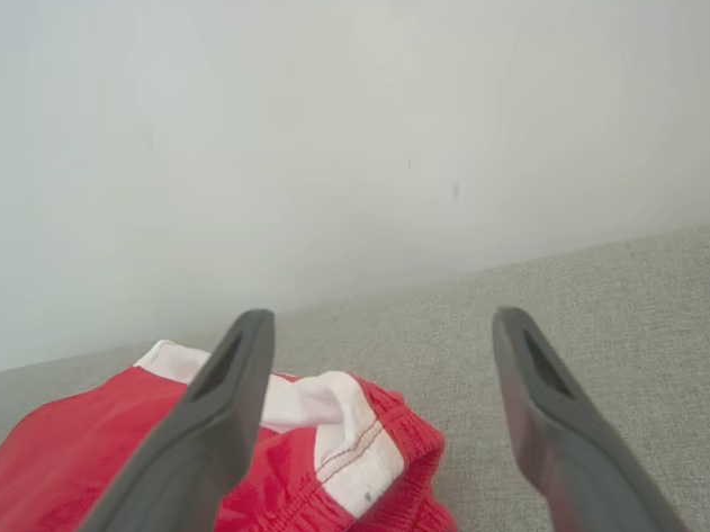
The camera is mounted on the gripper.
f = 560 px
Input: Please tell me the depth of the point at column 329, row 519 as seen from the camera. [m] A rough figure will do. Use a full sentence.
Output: The estimated depth of the point at column 329, row 519 from the camera is 0.15 m.
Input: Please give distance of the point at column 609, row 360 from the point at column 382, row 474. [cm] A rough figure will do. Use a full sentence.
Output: The distance of the point at column 609, row 360 from the point at column 382, row 474 is about 13 cm.
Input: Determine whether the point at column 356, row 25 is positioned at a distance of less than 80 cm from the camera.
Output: yes
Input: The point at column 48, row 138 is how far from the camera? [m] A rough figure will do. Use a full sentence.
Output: The distance between the lens and the point at column 48, row 138 is 0.55 m.
